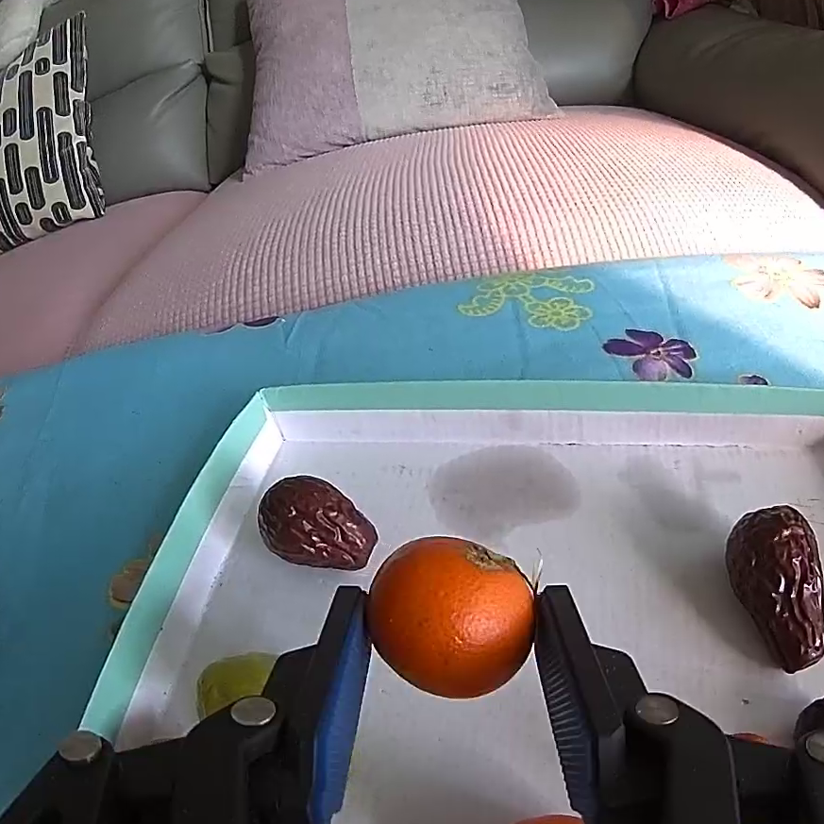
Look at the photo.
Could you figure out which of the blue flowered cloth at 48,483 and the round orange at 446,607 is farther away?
The blue flowered cloth.
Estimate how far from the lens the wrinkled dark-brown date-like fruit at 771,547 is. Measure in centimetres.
16.0 cm.
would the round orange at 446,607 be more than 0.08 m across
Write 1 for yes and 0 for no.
0
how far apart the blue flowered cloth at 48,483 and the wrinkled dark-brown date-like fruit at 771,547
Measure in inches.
14.1 in.
